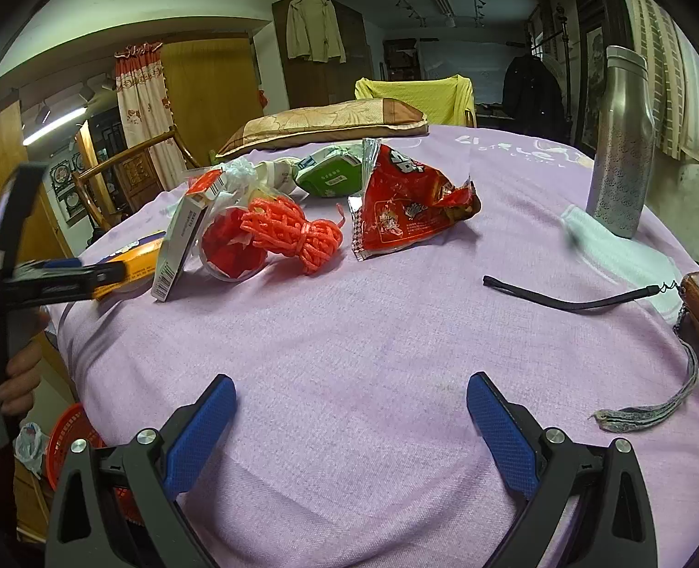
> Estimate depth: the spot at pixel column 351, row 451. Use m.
0.089
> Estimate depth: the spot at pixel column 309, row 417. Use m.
0.104
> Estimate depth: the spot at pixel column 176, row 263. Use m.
0.166
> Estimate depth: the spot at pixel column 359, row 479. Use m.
0.080
